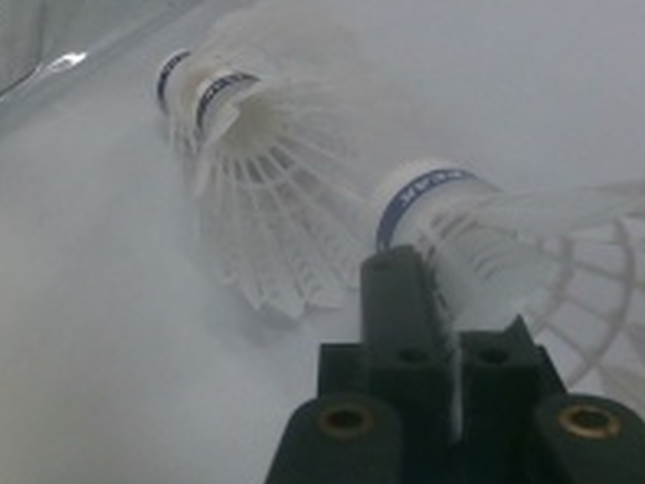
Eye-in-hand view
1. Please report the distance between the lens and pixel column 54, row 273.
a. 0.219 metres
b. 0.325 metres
a
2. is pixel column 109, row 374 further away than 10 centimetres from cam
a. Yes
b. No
a
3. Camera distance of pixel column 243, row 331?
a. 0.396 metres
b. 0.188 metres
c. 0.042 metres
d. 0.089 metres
b
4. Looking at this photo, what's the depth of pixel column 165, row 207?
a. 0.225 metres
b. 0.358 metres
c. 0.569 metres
a
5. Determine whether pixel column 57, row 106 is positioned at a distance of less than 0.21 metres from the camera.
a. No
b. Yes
a
